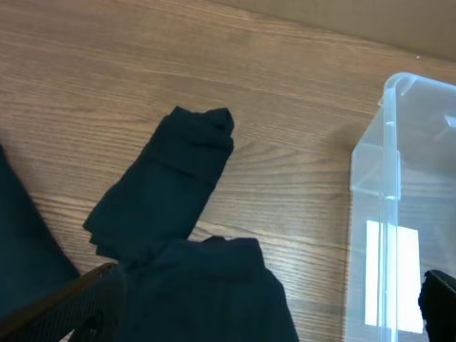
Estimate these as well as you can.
Are my finger tips less than 26 inches off from the black cloth at (20, 267)? Reply YES or NO.
YES
